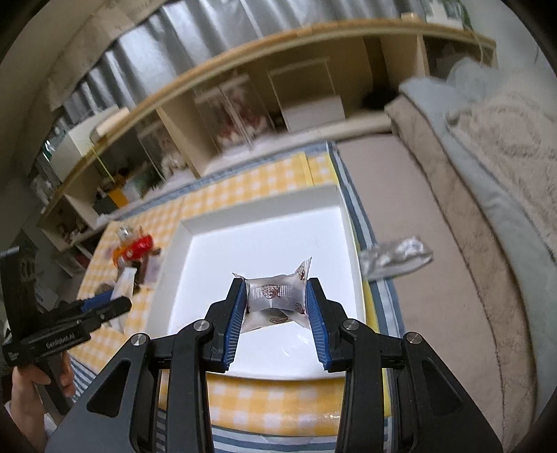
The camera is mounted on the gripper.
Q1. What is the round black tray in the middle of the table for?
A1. The tray in the middle of the table is white and rectangular, not round and black, and the photo doesn't show what it's for.

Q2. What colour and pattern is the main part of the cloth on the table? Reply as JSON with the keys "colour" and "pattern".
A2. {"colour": "yellow and white", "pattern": "checked"}

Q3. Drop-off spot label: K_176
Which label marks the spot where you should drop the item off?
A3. The drop-off spot is labelled K_176.

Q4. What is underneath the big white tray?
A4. A yellow checked cloth with a blue striped border is under the white tray.

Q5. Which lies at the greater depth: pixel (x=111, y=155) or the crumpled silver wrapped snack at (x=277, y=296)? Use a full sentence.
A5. Of pixel (x=111, y=155) and the crumpled silver wrapped snack at (x=277, y=296), the one with the larger depth is pixel (x=111, y=155).

